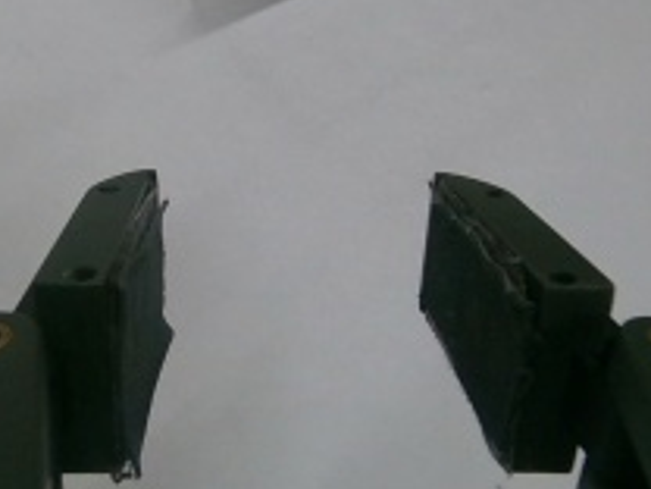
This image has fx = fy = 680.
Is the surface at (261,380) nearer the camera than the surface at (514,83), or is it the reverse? surface at (261,380)
